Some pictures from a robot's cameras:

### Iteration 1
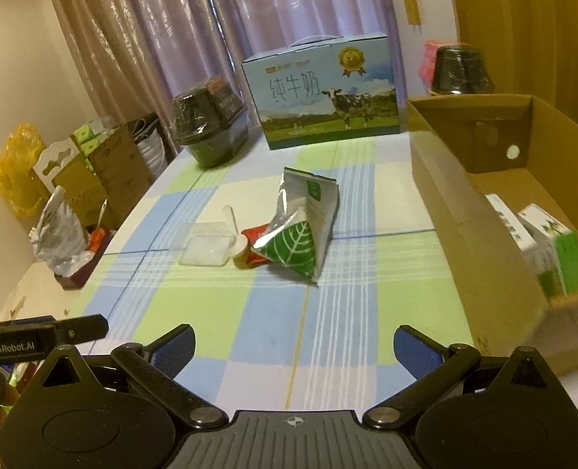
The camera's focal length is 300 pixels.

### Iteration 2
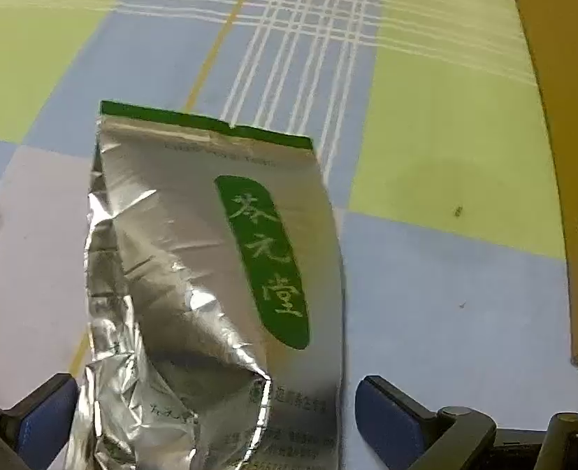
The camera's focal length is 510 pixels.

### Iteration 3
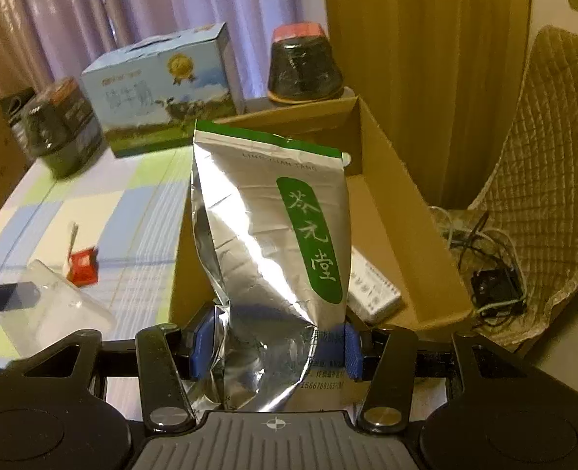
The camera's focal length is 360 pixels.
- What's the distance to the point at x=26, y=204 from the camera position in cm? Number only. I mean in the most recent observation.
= 63.7
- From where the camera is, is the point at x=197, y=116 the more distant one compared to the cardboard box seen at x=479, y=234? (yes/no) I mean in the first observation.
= yes
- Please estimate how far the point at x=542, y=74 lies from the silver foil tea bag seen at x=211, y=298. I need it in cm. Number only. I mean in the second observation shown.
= 20.5
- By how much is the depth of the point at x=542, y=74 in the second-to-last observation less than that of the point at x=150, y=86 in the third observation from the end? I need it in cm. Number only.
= 120.9
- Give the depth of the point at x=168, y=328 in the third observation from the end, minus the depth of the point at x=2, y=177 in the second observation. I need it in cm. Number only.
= 13.4
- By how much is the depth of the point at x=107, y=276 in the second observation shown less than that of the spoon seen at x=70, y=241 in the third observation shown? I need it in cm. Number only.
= 40.6
